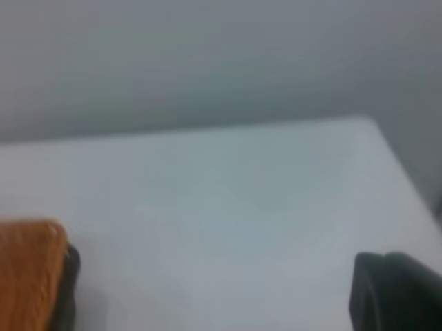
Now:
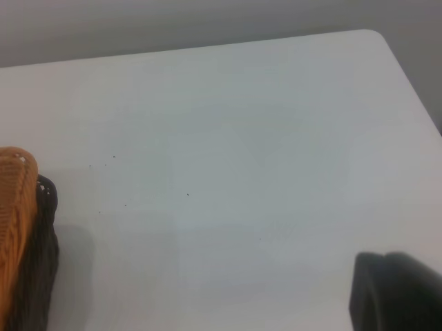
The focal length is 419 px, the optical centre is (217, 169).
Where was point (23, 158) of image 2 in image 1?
[55, 230]
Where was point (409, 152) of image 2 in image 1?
[393, 231]
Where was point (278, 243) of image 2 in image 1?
[274, 314]
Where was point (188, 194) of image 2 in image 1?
[192, 265]
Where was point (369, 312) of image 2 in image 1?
on the gripper
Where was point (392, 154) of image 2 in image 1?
[377, 232]
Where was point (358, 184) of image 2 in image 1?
[346, 259]
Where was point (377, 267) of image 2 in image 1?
on the gripper
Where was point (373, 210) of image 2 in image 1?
hidden
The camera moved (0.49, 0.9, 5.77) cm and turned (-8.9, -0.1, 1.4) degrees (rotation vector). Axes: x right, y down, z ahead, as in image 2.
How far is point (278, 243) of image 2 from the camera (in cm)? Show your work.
In image 1: (274, 314)
Lens distortion: small
Corrected for the turn = (274, 314) rotated by (8.9, 0.1, -1.4) degrees = (275, 243)
Parallax in x = 275 − 278 = -3 px, too small to triangulate
Depth ≈ 42.1 cm
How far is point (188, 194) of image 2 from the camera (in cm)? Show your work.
In image 1: (192, 265)
Lens distortion: small
Corrected for the turn = (192, 265) rotated by (8.9, 0.1, -1.4) degrees = (195, 199)
Parallax in x = 195 − 188 = 7 px, too small to triangulate
Depth ≈ 46.7 cm
